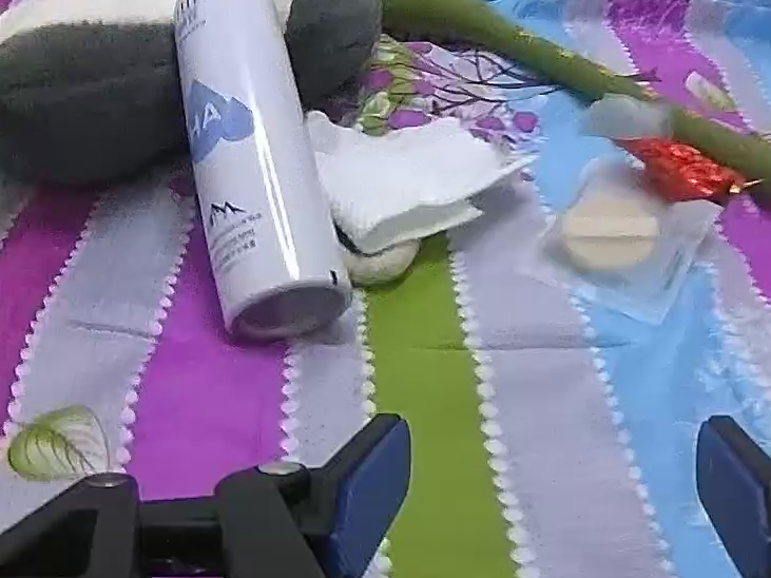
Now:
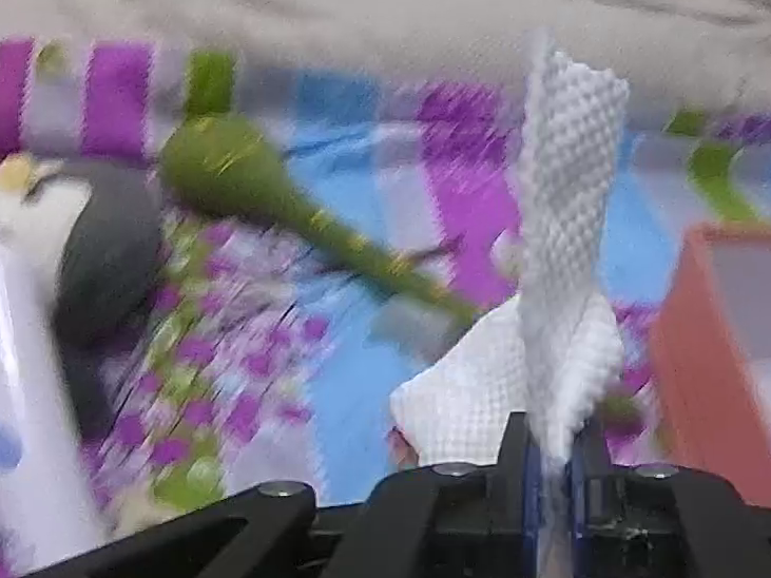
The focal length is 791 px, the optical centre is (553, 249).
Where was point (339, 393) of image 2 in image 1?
[555, 169]
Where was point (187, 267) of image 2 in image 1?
[395, 60]
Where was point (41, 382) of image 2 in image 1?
[279, 76]
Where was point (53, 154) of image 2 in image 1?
out of view
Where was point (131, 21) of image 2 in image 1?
out of view
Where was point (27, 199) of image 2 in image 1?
out of view
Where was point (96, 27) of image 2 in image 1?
out of view
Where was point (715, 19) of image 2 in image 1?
out of view
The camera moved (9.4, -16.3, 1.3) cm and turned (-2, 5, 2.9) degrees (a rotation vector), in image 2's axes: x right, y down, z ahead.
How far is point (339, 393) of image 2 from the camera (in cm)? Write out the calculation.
Match in image 1: (555, 169)
Lens distortion: too large to triangulate
Estimated depth ≈ 49.2 cm
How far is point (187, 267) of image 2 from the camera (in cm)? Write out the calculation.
Match in image 1: (395, 60)
Lens distortion: too large to triangulate
Estimated depth ≈ 53.2 cm
